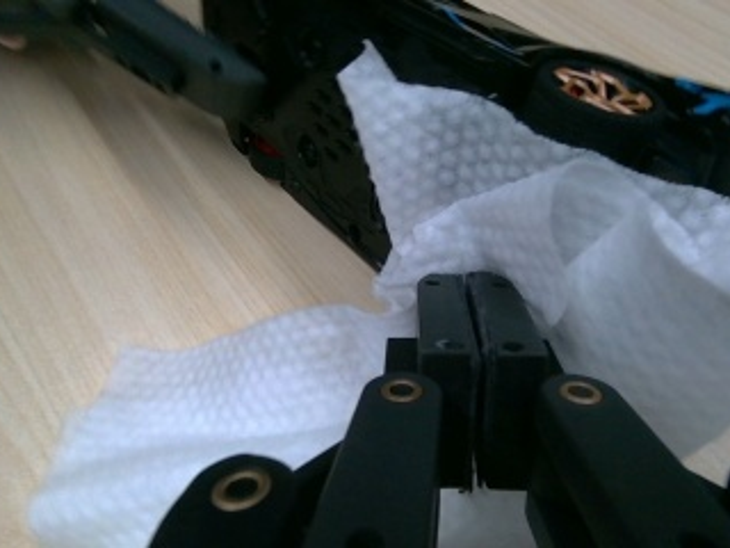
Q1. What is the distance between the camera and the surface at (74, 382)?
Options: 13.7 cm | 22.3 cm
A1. 13.7 cm

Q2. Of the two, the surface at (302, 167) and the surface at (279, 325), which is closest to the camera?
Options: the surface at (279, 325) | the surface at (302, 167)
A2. the surface at (279, 325)

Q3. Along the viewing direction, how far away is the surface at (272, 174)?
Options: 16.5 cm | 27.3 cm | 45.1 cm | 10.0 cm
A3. 16.5 cm

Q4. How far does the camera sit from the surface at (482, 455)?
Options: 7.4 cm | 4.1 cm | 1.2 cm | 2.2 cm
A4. 7.4 cm

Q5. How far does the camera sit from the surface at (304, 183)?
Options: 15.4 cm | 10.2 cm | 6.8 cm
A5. 15.4 cm

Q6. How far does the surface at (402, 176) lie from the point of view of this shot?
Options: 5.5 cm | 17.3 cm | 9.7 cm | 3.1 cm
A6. 9.7 cm

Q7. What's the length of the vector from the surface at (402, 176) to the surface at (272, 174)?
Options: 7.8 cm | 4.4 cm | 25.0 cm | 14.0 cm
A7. 7.8 cm

